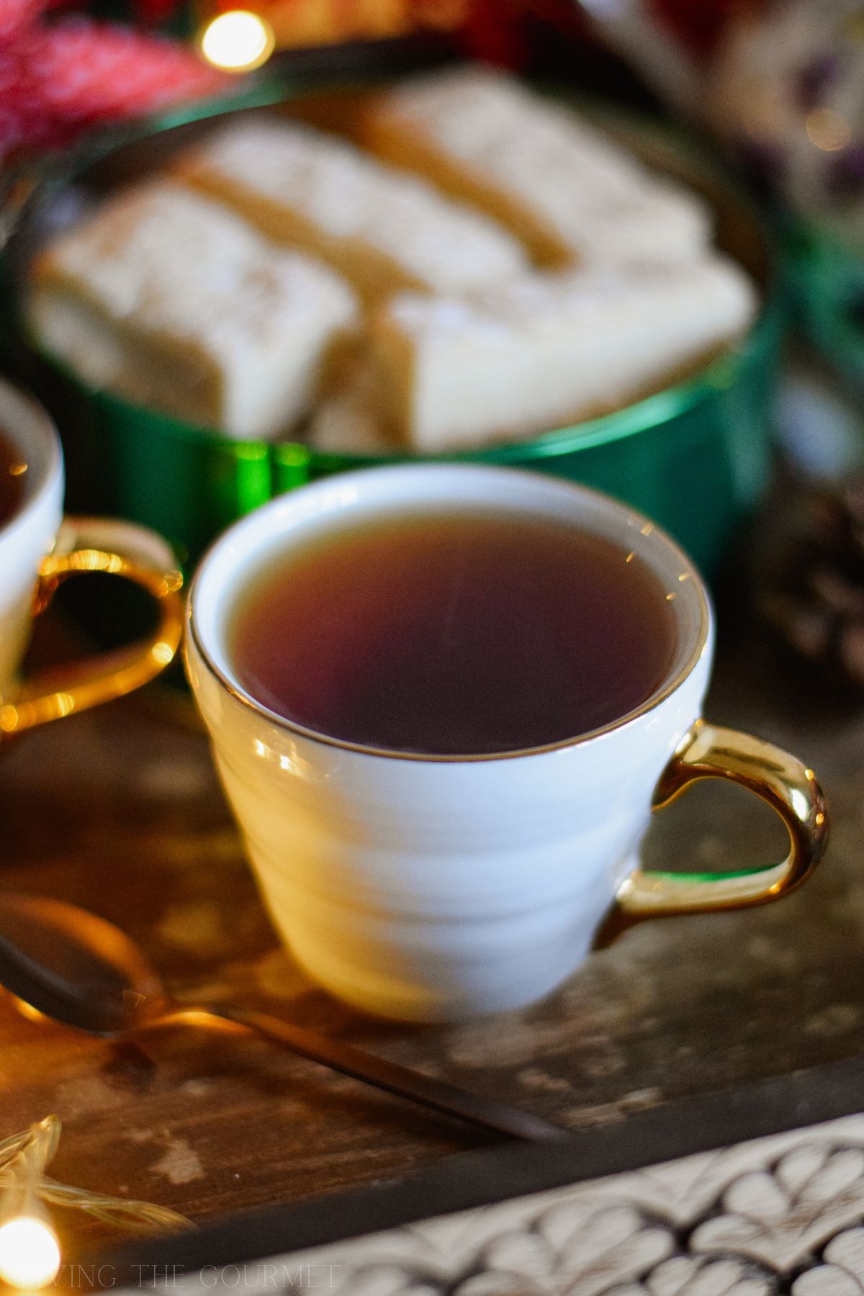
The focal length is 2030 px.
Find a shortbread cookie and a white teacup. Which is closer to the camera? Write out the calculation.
Shortbread cookie: pixel (549, 348), depth ≈ 41.1 cm
White teacup: pixel (471, 823), depth ≈ 31.1 cm
Compare the depths: 31.1 < 41.1
Closer to the camera: white teacup
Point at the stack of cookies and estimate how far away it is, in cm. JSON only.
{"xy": [394, 275], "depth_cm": 43.5}
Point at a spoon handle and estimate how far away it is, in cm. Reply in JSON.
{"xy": [392, 1076], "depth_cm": 33.5}
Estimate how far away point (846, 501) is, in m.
0.435
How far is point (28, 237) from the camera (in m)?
0.458
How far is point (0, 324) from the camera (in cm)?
43.0
